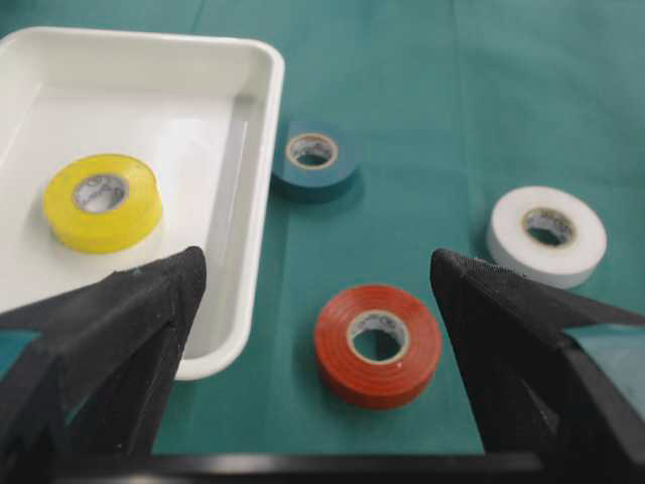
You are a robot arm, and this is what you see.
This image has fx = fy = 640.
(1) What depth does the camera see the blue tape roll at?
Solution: The blue tape roll sits about 17.7 inches away.
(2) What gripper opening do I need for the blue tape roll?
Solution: 2.2 inches or so.
